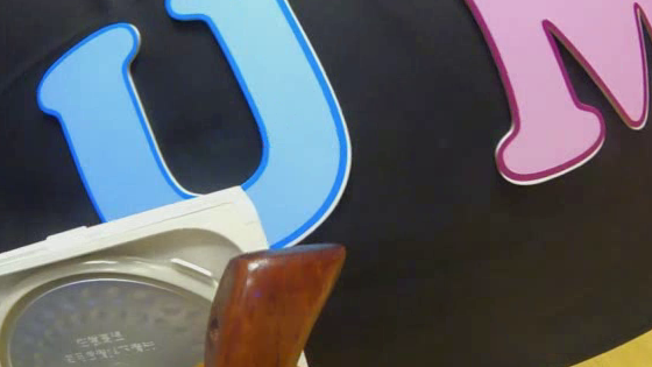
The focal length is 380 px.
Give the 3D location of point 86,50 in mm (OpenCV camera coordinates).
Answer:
(-241, -163, 309)

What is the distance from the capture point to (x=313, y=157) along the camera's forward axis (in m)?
0.316

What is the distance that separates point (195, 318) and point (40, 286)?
0.087m

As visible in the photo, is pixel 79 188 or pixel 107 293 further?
pixel 79 188

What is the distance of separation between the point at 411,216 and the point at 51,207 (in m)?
0.384

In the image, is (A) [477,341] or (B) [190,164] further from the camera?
(A) [477,341]

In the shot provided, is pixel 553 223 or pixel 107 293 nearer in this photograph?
pixel 107 293

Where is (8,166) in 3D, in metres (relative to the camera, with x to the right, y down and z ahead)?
(-0.385, -0.027, 0.338)

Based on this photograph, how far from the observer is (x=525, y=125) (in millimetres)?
300

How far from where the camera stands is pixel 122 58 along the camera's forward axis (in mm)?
307

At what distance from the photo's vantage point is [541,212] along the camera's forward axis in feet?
1.051

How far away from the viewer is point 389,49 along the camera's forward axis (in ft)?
0.978

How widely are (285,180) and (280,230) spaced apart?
51 mm

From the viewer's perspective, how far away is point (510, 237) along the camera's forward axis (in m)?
0.327

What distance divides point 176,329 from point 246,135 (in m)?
0.196

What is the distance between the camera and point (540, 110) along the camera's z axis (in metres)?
0.295

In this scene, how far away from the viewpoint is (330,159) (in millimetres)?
315

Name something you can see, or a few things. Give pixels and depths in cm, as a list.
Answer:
- raised lid [90, 329]: 16.1 cm
